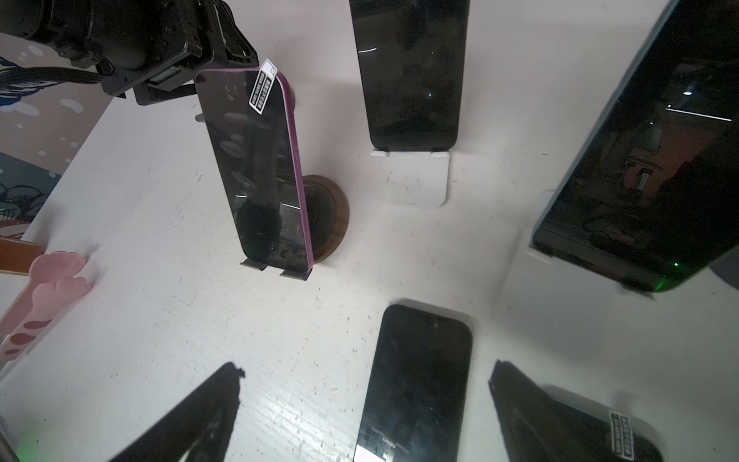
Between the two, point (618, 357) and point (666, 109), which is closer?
point (666, 109)

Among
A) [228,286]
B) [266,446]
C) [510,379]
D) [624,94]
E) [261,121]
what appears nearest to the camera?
[510,379]

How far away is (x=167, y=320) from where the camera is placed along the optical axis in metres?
0.285

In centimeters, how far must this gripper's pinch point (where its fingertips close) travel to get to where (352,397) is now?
14.6

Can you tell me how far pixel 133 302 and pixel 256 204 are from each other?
0.767 feet

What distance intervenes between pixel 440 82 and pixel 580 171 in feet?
0.327

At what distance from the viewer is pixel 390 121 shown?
207mm

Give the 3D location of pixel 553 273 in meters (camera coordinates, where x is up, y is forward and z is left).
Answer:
(-0.032, 0.200, -0.144)

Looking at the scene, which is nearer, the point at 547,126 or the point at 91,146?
the point at 547,126

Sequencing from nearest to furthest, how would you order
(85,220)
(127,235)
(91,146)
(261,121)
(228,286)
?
(261,121), (228,286), (127,235), (85,220), (91,146)

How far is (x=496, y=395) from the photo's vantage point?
9.3 centimetres

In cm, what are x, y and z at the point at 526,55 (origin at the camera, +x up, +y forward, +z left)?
(16.7, 26.8, -16.5)

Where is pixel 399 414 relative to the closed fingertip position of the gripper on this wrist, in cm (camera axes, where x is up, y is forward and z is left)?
(-8.2, 10.2, -2.4)

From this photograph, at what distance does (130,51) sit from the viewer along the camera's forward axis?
18.2 centimetres

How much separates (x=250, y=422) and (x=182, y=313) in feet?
0.440

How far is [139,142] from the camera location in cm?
39.4

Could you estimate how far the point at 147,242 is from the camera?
0.328 m

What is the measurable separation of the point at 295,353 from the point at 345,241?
0.349 feet

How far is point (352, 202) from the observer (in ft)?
0.884

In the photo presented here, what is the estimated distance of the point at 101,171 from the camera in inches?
15.64

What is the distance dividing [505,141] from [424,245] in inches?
4.78

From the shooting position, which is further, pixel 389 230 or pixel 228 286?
pixel 228 286

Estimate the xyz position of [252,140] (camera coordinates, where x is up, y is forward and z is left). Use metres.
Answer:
(0.057, 0.180, 0.080)

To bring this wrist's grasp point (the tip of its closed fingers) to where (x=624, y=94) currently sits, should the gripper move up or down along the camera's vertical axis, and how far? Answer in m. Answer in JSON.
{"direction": "up", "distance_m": 0.102}

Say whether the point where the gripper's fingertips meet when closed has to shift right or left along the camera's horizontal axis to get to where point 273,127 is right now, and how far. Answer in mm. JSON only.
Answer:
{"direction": "left", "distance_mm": 62}

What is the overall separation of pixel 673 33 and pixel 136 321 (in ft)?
1.490

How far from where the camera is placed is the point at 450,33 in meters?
0.158
